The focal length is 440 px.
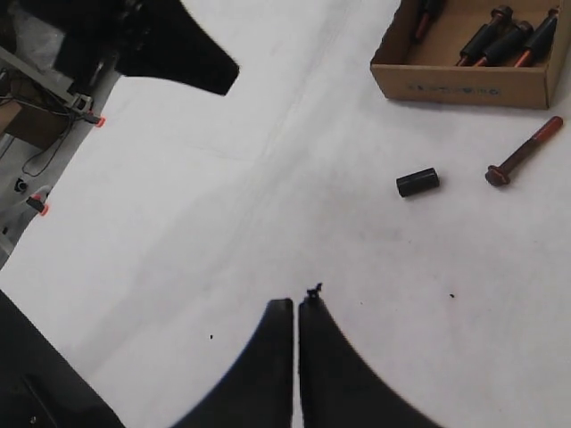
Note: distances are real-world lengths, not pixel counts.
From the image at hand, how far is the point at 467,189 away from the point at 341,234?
12.0 cm

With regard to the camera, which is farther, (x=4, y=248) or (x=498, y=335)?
(x=4, y=248)

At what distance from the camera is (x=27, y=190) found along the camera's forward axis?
97.18 inches

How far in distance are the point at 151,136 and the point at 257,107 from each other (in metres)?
0.188

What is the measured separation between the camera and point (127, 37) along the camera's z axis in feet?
0.906

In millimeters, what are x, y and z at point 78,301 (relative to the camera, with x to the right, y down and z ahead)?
(-274, 138, 573)

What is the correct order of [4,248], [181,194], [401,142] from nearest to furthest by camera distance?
1. [401,142]
2. [181,194]
3. [4,248]

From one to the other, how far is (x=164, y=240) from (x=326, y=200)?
22.0 centimetres

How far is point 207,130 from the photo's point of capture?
592 millimetres

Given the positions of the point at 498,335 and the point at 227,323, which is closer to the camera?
the point at 498,335

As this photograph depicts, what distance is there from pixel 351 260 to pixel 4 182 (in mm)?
2860

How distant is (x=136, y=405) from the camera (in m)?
0.457

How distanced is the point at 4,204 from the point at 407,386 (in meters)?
2.754

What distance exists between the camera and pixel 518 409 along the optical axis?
298mm

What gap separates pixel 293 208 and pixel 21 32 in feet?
9.103

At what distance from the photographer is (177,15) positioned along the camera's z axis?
0.277m

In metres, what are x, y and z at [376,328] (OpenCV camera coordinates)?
(0.072, 0.111, 0.367)

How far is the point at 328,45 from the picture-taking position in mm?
546

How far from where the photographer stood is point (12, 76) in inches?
94.69

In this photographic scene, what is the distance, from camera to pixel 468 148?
15.67 inches

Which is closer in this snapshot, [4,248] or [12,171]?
[4,248]

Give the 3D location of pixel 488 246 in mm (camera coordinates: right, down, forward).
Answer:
(159, 41, 353)

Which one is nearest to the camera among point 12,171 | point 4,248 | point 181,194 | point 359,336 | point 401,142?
point 359,336
